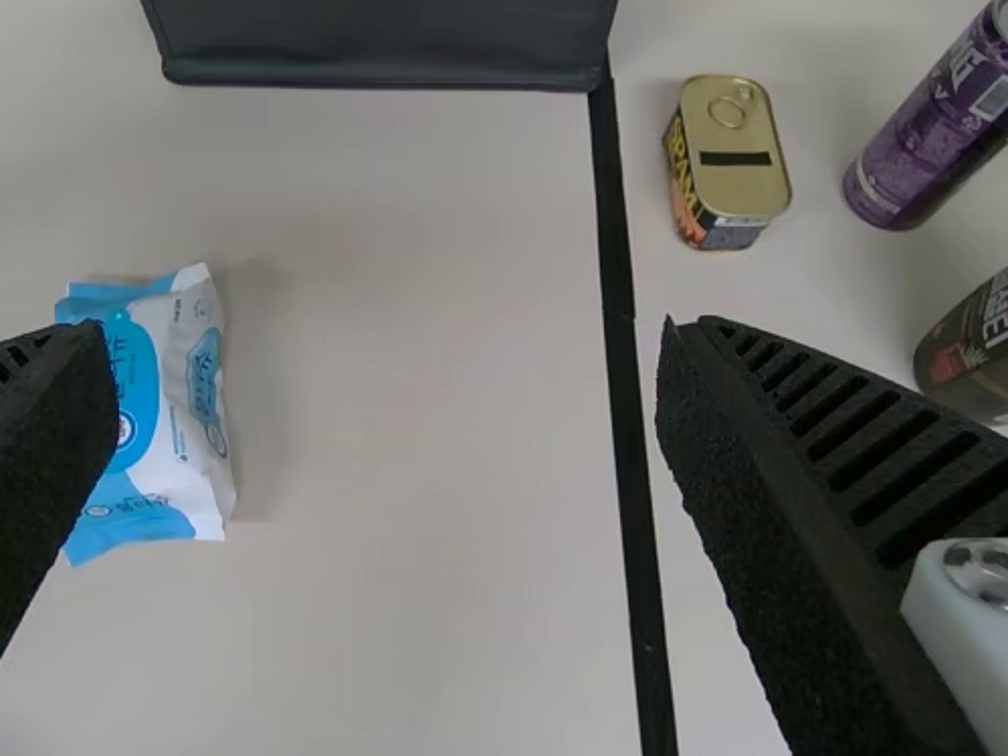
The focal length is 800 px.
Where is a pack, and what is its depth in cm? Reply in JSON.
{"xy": [160, 413], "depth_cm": 38.4}
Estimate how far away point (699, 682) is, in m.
0.390
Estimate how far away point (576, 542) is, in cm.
41.7
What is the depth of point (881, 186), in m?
0.473
